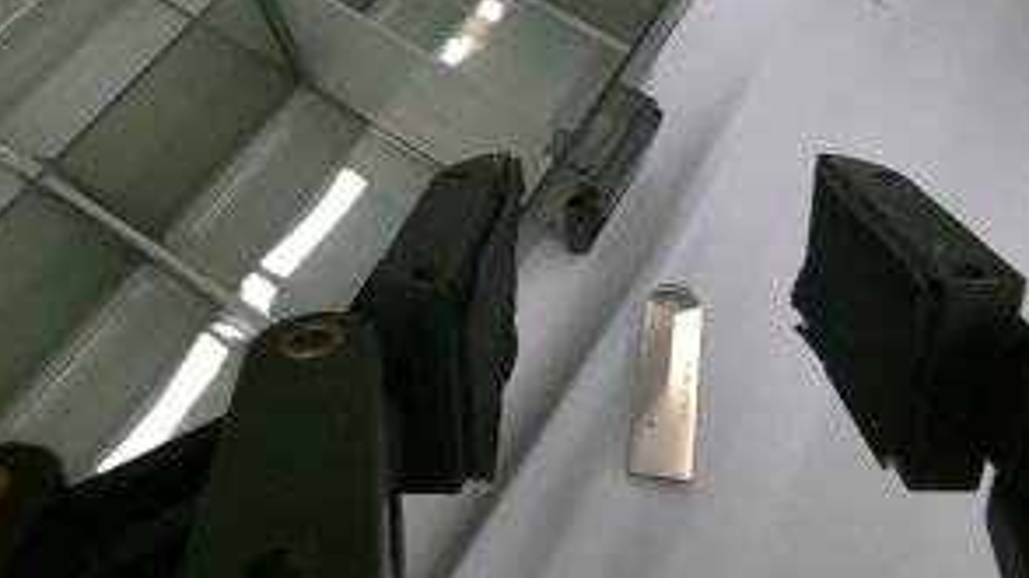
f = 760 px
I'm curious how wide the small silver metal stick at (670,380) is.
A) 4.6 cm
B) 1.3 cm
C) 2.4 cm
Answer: B) 1.3 cm
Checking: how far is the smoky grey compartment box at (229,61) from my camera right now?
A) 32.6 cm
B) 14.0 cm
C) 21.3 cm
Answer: B) 14.0 cm
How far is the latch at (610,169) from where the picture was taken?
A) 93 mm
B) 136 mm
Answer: B) 136 mm
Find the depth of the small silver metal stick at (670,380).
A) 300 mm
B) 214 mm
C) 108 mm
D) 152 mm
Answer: D) 152 mm
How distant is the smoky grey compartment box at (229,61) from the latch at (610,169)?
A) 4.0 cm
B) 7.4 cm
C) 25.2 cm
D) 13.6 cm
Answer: B) 7.4 cm
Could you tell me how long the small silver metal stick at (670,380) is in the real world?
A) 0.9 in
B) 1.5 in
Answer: B) 1.5 in
